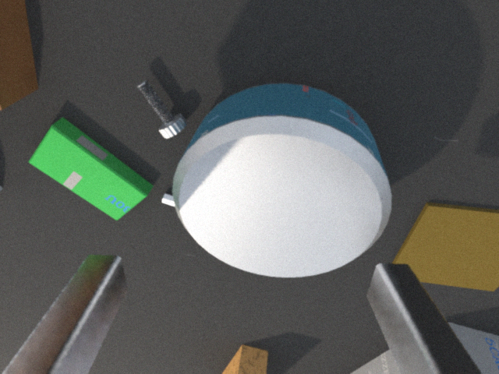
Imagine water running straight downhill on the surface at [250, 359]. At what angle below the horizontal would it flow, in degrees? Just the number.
90
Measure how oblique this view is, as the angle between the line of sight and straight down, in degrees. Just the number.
41
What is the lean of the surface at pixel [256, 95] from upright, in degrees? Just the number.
0
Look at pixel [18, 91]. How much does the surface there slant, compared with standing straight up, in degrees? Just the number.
0
